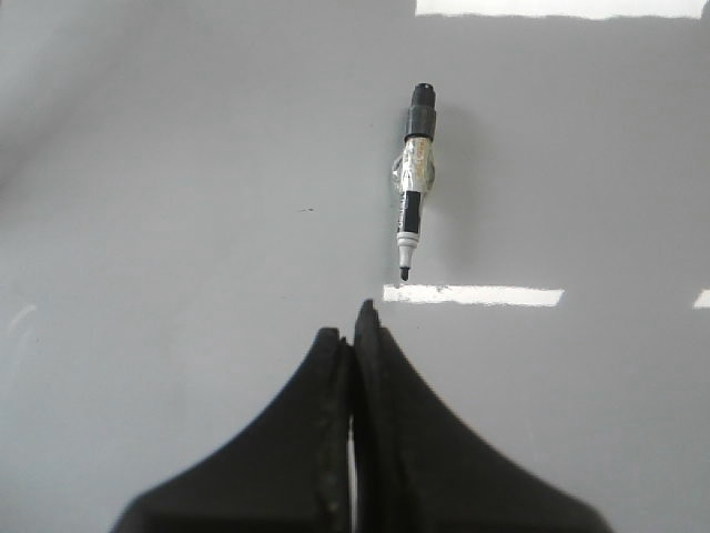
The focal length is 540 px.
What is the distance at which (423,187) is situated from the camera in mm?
363

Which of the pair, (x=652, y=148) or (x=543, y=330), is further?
(x=652, y=148)

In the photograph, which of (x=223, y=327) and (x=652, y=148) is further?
(x=652, y=148)

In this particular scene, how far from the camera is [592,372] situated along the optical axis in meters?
0.36

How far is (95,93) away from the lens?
395 mm

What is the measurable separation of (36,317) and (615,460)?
38.8 centimetres

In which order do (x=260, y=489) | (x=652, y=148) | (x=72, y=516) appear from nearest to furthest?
(x=260, y=489) → (x=72, y=516) → (x=652, y=148)

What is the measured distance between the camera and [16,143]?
388mm

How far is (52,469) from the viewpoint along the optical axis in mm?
345

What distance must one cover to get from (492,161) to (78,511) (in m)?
0.35

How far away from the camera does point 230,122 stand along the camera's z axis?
39.1 cm

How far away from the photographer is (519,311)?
0.37 metres

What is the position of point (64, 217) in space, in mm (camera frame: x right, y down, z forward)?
(-200, -17, 377)

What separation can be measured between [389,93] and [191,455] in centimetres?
27.9

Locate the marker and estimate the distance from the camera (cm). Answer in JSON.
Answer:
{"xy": [413, 176], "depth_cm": 35.8}

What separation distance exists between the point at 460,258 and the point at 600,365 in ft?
0.38

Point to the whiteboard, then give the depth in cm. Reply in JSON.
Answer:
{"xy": [166, 166], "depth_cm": 38.5}

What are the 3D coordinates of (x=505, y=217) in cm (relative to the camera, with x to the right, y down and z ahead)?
(10.4, -1.7, 38.0)

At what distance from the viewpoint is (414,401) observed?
0.290 feet
